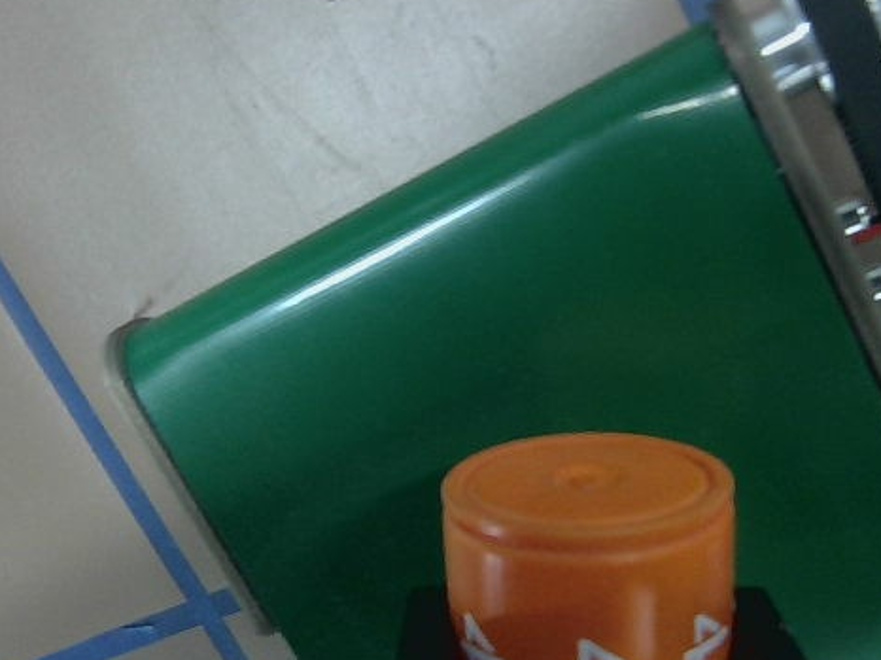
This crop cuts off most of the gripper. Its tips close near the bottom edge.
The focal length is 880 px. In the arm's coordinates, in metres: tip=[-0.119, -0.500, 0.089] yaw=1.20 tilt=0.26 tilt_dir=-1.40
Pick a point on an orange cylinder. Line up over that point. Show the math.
Orange cylinder: pixel (590, 541)
Spot straight below the gripper: (585, 637)
Gap right in the picture ≈ 0.006 m
Gap up in the picture ≈ 0.034 m
Picture right, in the arm's axes = (cos(yaw), sin(yaw)) = (cos(1.20), sin(1.20)) = (0.362, 0.932)
Picture up, in the arm's axes = (-sin(yaw), cos(yaw)) = (-0.932, 0.362)
Move = gap right × picture right + gap up × picture up = 0.006 × (0.362, 0.932) + 0.034 × (-0.932, 0.362) = (-0.030, 0.018) m
New position = tip + move = (-0.119, -0.500) + (-0.030, 0.018) = (-0.149, -0.482) m
Length of the move = √((-0.030)² + 0.018²) = 0.035 m
Lined up before the move (within 0.02 m)? 0.035 ≥ 0.02, so no
